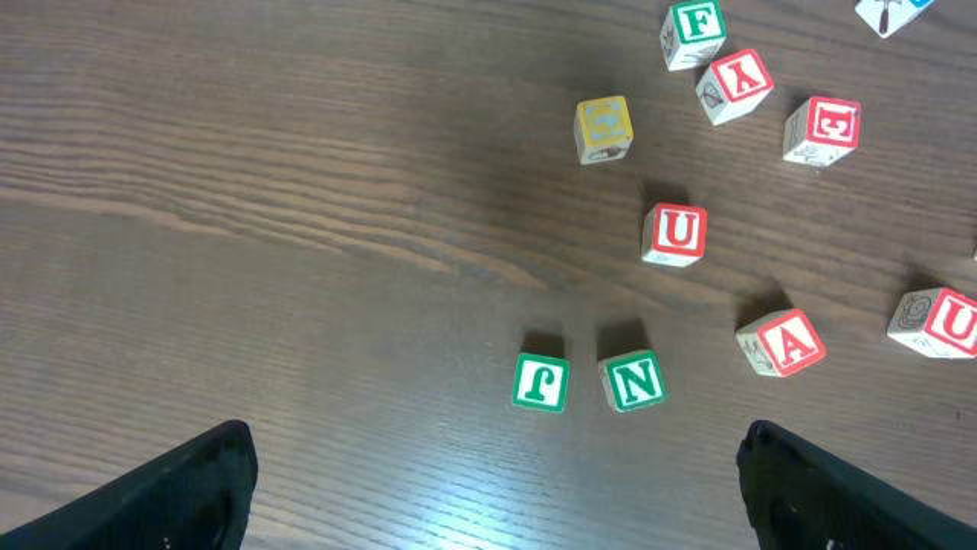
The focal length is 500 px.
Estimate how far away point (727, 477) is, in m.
0.298
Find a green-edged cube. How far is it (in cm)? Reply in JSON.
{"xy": [541, 372], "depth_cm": 28.6}
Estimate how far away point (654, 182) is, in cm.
33.1
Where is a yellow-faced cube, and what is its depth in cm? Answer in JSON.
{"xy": [602, 121], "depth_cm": 30.7}
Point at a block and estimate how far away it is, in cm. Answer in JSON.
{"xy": [693, 28], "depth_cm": 31.5}
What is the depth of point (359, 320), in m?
0.329
